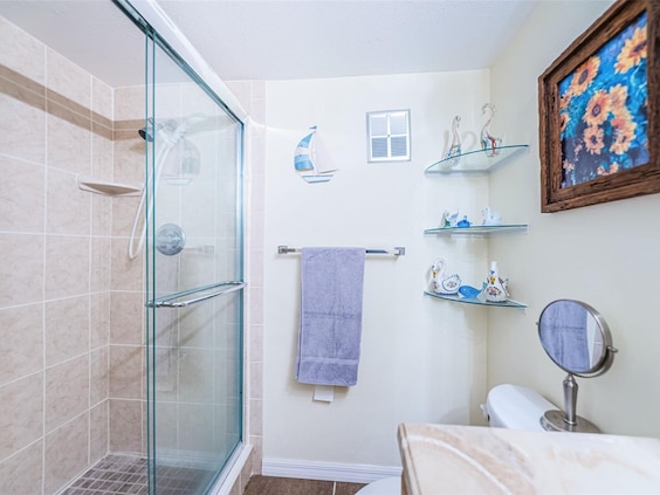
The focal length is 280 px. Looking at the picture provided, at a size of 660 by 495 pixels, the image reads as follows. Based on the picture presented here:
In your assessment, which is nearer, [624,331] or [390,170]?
[624,331]

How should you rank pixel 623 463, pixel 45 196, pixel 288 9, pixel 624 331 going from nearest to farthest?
pixel 623 463
pixel 624 331
pixel 288 9
pixel 45 196

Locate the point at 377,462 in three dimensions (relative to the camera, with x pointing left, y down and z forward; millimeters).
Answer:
(-237, 1063, 1352)

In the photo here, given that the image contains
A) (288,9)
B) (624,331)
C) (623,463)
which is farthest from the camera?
(288,9)

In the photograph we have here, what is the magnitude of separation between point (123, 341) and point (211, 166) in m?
1.11

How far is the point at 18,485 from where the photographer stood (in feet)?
3.70

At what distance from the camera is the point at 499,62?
4.02 ft

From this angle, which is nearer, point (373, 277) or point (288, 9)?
point (288, 9)

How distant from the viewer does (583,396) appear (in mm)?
768

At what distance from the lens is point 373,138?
136 centimetres

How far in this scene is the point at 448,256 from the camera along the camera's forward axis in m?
1.32

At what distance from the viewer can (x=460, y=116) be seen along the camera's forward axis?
1318 millimetres

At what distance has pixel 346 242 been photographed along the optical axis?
1.38 meters

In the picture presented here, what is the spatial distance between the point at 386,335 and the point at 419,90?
122 centimetres

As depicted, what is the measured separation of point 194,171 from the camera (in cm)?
105

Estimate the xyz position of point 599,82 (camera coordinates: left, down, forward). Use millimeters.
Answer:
(-695, -424, 691)

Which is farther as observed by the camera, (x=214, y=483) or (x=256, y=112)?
(x=256, y=112)

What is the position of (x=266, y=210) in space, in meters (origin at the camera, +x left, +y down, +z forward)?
(0.33, -0.19, 1.43)

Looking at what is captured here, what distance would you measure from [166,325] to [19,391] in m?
0.81

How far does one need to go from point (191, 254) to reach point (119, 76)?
113 centimetres

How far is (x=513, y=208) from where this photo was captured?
111 cm

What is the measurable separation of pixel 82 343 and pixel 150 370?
86cm

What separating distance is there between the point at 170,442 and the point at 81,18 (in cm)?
159
